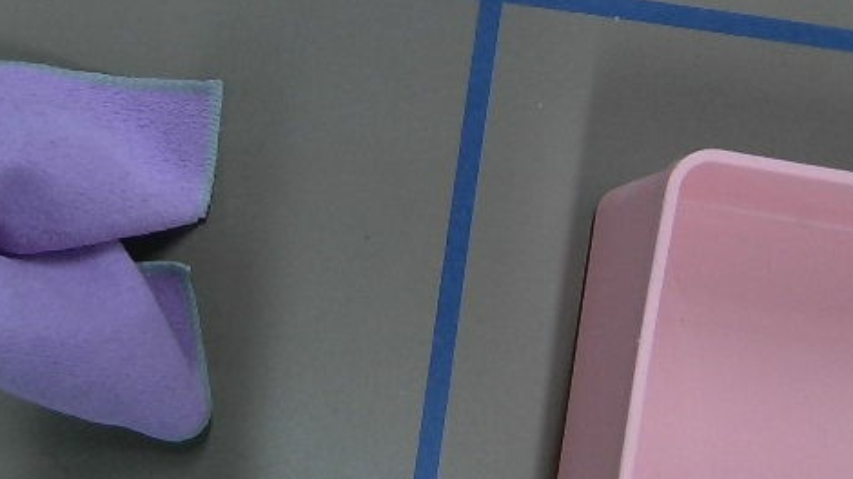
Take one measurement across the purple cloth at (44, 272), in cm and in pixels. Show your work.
Actual span ≈ 14.0 cm
Edges: (39, 403), (52, 68)
Span in pixels = √((52 − 39)² + (403 − 68)²) = 335 px
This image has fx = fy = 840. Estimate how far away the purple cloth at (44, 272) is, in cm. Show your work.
Distance from the camera = focal length × actual span ÷ span in pixels = 840 × 14.0 ÷ 335 = 35.1 cm
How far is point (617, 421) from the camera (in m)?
0.285
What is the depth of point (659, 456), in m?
0.369
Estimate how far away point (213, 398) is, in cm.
37.2
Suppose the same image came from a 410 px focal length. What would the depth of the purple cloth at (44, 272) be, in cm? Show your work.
Distance from the camera = focal length × actual span ÷ span in pixels = 410 × 14.0 ÷ 335 = 17.1 cm
